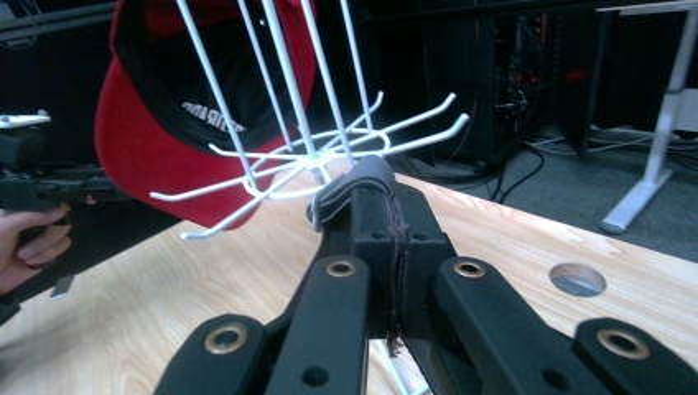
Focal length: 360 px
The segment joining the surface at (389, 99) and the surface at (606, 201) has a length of 1.0 m.
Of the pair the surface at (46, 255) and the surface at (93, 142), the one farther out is the surface at (93, 142).
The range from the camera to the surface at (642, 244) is 1.2 m.
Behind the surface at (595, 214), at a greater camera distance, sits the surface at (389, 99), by 0.4 m.
